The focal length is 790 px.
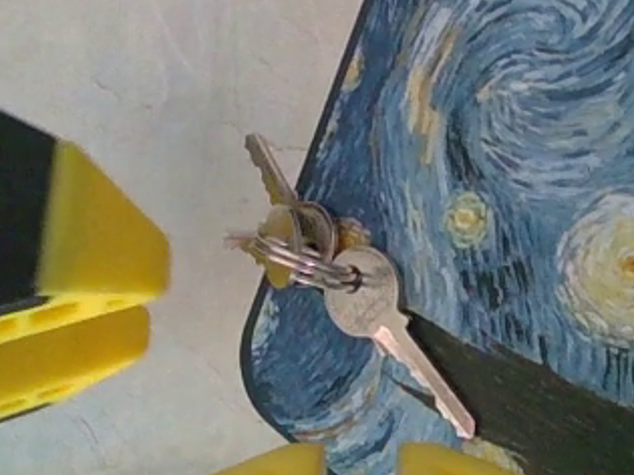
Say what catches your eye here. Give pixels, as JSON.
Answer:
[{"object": "ring", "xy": [308, 260]}]

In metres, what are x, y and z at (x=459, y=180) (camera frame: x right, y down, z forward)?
(0.025, -0.010, 0.134)

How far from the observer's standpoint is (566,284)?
0.12 metres

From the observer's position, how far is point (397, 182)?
143mm

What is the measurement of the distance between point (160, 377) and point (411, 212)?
19.4 cm

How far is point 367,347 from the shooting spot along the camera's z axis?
0.481ft

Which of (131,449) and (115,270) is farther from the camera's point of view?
(131,449)

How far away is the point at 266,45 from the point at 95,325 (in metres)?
0.12

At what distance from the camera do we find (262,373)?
0.16 metres

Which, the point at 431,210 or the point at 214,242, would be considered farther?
the point at 214,242

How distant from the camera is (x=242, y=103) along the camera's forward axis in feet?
0.94

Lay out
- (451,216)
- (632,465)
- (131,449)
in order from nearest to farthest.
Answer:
(632,465) → (451,216) → (131,449)

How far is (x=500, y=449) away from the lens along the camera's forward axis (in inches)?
5.01

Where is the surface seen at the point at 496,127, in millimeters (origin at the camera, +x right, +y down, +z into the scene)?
(30, -18, 130)

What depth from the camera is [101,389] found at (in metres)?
0.34

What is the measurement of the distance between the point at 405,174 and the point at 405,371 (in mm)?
35

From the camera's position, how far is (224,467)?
283 mm

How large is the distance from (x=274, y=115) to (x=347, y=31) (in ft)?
0.13
